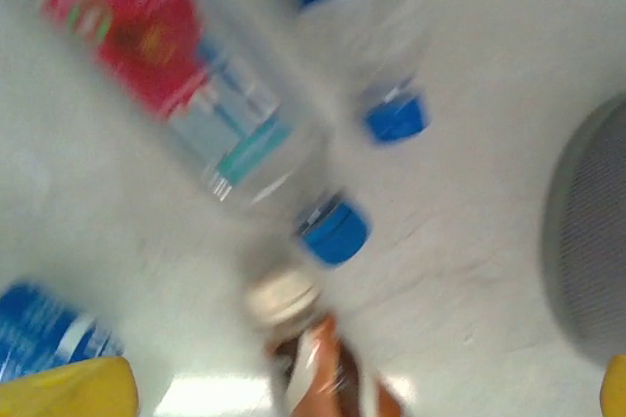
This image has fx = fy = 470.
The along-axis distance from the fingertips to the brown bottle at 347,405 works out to 77 mm.
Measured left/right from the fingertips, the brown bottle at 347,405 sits 8 mm to the left.
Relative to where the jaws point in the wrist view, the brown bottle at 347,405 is 97 mm down.
